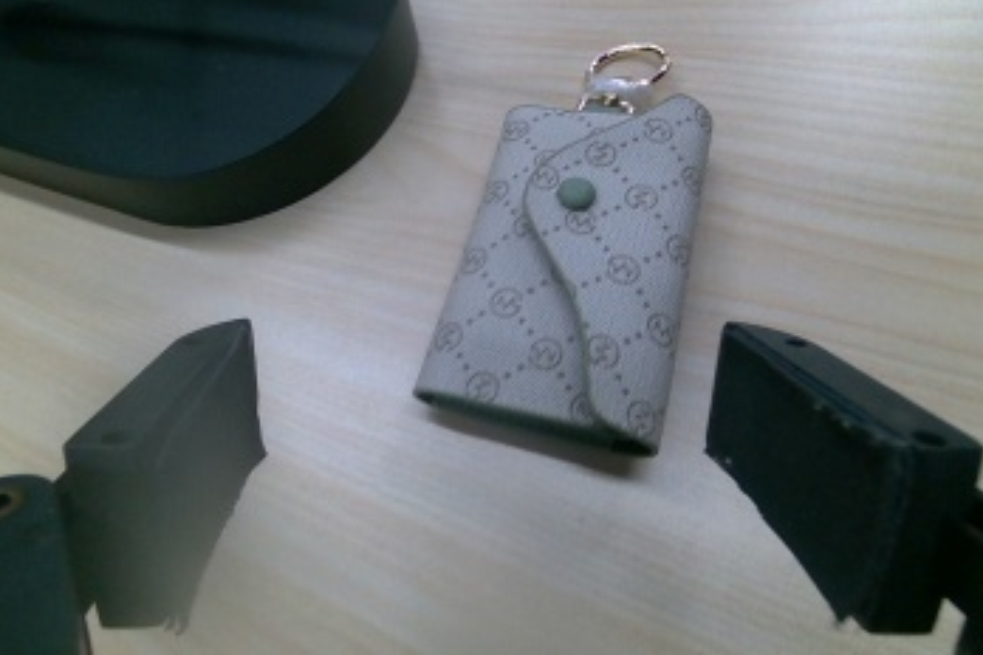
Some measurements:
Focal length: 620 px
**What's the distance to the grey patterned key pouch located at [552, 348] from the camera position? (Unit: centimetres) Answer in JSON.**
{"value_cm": 16.0}

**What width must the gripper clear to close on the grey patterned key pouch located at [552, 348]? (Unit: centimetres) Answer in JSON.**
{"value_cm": 5.9}

